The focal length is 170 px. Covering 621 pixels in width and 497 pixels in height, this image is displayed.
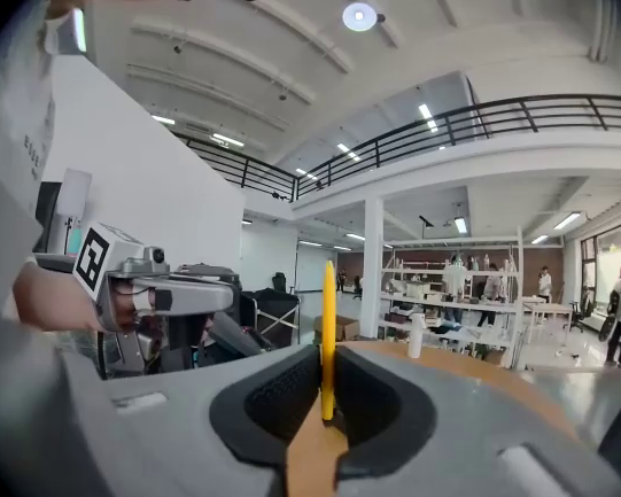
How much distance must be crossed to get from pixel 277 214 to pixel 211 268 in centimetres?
300.3

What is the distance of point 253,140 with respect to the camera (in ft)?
19.447

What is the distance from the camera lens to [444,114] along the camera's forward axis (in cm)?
191.1

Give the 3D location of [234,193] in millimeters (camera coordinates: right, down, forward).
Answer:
(-1012, -734, 2203)

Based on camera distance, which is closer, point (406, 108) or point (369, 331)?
point (369, 331)

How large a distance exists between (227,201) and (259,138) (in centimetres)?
545.2

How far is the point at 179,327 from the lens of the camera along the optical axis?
0.168 meters

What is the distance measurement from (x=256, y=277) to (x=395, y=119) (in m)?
6.330

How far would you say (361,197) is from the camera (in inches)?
111.90

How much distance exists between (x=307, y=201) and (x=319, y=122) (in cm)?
254.3

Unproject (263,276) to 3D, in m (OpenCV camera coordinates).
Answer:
(-1.420, 0.818, 5.128)

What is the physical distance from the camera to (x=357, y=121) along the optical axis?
15.422 ft

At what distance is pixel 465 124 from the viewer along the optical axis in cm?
216.7

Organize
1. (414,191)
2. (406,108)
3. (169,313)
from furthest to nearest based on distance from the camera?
(406,108) → (414,191) → (169,313)

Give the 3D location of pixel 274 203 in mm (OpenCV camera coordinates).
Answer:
(-880, -1101, 4212)

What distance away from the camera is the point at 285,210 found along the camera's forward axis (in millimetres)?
4362

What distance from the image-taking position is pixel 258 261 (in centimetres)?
509.0

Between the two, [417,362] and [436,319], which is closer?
[417,362]

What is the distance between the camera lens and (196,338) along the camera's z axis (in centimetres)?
18.3

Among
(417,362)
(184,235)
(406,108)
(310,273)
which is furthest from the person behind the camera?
(310,273)

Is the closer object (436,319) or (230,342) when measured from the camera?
(230,342)

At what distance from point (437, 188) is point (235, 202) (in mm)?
2794

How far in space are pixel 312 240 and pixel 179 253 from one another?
4.837 metres
